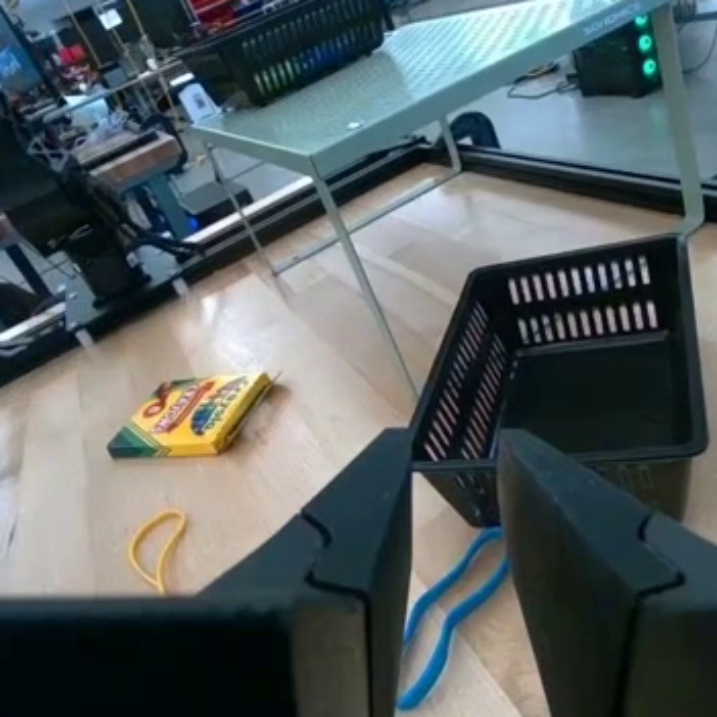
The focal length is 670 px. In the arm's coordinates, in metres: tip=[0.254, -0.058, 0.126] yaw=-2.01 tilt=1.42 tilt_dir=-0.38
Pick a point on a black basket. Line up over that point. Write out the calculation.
Black basket: pixel (568, 362)
Going straight down, the gripper lands: below the image
Gap right in the image ≈ 0.033 m
Gap up in the image ≈ 0.222 m
Image right, in the arm's axes = (cos(yaw), sin(yaw)) = (cos(-2.01), sin(-2.01)) = (-0.425, -0.905)
Image up, in the arm's axes = (-sin(yaw), cos(yaw)) = (0.905, -0.425)
Move = gap right * image right + gap up * image up = 0.033 * (-0.425, -0.905) + 0.222 * (0.905, -0.425) = (0.187, -0.124) m
New position = tip + move = (0.254, -0.058) + (0.187, -0.124) = (0.441, -0.182) m
Length of the move = sqrt(0.187^2 + (-0.124)^2) = 0.224 m
Lined up before the move (within 0.02 m)? 0.224 >= 0.02, so no
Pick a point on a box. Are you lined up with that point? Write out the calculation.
Box: pixel (186, 421)
Going straight down, the gripper lands: below the image
Gap right in the image ≈ -0.212 m
Gap up in the image ≈ 0.268 m
Image right, in the arm's axes = (cos(yaw), sin(yaw)) = (cos(-2.01), sin(-2.01)) = (-0.425, -0.905)
Image up, in the arm's axes = (-sin(yaw), cos(yaw)) = (0.905, -0.425)
Move = gap right * image right + gap up * image up = -0.212 * (-0.425, -0.905) + 0.268 * (0.905, -0.425) = (0.333, 0.078) m
New position = tip + move = (0.254, -0.058) + (0.333, 0.078) = (0.587, 0.020) m
Length of the move = sqrt(0.333^2 + 0.078^2) = 0.342 m
Lined up (within 0.02 m)? 0.342 >= 0.02, so no
